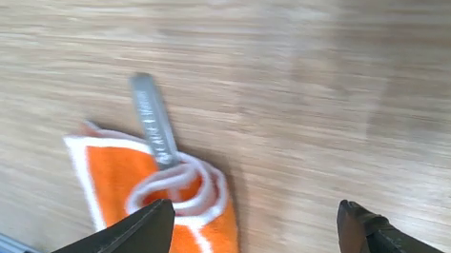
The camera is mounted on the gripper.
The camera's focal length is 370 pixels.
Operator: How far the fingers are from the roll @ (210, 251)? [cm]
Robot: ~8.1 cm
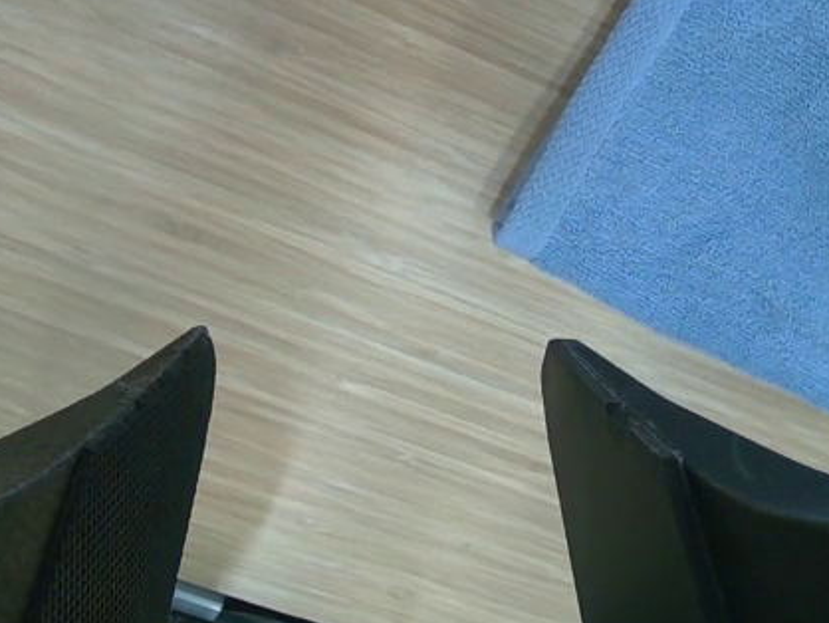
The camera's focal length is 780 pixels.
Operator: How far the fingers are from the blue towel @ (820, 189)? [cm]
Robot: ~16.6 cm
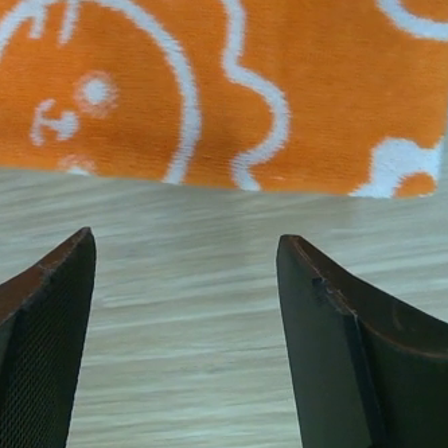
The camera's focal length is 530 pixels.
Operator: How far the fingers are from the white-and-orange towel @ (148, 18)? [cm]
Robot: ~8.8 cm
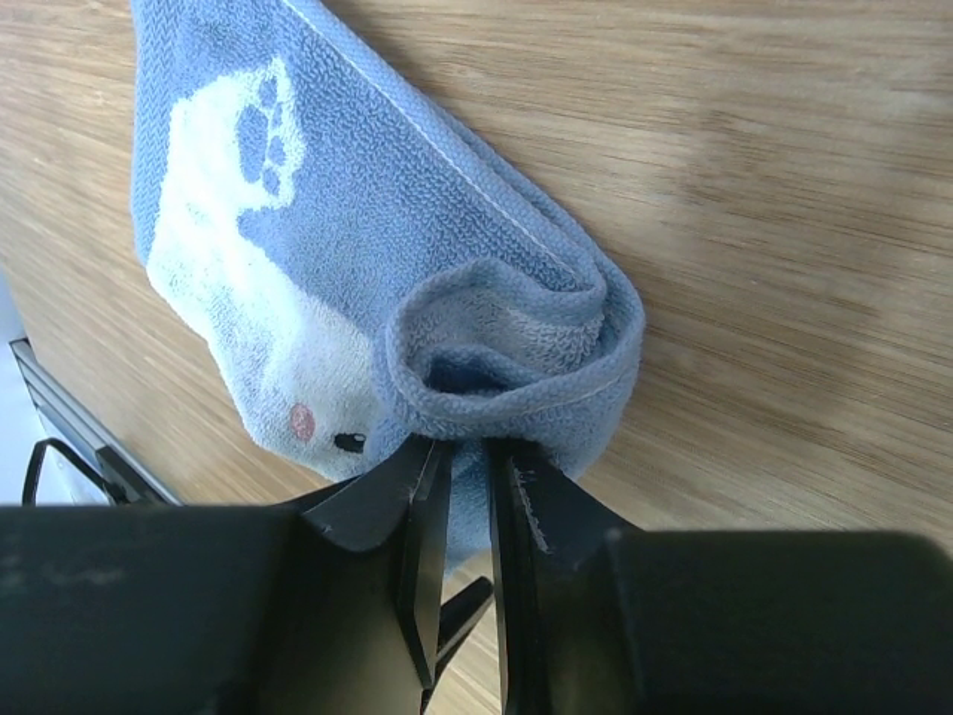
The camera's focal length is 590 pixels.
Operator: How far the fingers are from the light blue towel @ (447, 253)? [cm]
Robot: ~4.5 cm
